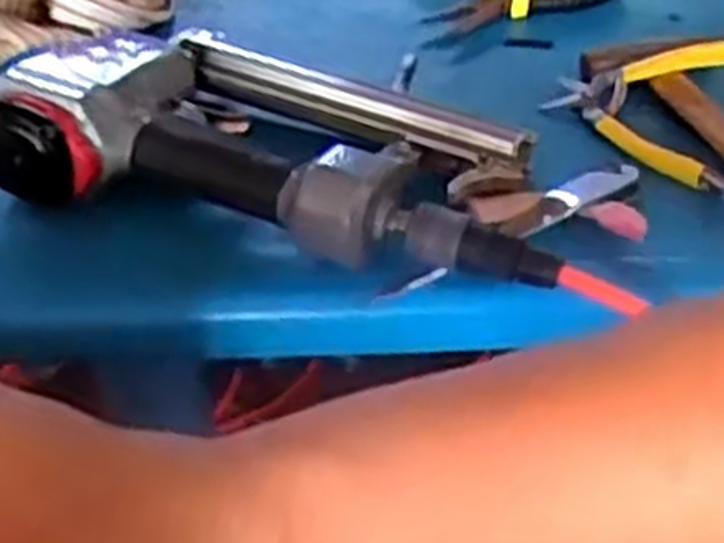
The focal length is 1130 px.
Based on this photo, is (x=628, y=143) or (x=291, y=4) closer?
(x=628, y=143)

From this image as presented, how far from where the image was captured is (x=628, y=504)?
10.61 inches

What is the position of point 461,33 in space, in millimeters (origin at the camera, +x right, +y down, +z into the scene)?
(66, -156, 730)

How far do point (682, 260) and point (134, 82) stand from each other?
11.63 inches

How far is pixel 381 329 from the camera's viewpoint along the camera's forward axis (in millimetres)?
549

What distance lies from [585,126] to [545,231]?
0.110 meters

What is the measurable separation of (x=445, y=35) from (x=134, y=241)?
266 millimetres

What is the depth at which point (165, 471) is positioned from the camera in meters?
0.233

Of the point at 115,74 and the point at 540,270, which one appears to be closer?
the point at 540,270

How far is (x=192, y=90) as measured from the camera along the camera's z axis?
2.087 feet

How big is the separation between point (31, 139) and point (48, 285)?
0.225 feet

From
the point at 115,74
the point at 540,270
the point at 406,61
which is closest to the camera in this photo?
the point at 540,270

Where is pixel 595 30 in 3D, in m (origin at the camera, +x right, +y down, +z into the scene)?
(0.156, -0.161, 0.731)

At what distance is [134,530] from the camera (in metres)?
0.221

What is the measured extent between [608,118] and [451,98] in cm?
9.7

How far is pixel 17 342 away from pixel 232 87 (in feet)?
0.593

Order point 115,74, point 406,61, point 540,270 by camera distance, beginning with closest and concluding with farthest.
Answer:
1. point 540,270
2. point 115,74
3. point 406,61

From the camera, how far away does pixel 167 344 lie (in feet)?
1.831

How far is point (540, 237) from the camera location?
0.559m

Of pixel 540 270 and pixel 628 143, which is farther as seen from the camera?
pixel 628 143

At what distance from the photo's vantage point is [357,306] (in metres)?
0.545

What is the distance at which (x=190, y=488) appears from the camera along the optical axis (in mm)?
232

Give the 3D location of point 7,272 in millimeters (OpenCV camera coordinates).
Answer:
(-158, -2, 555)
